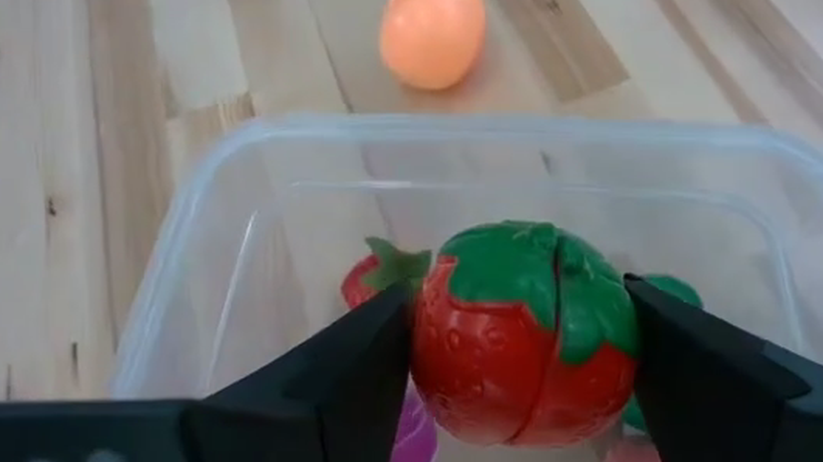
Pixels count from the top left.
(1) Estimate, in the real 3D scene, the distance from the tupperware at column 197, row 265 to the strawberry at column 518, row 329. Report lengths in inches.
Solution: about 3.6 in
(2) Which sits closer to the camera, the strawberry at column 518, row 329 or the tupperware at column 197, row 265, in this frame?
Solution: the strawberry
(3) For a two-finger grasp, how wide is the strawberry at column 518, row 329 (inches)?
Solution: about 1.6 in
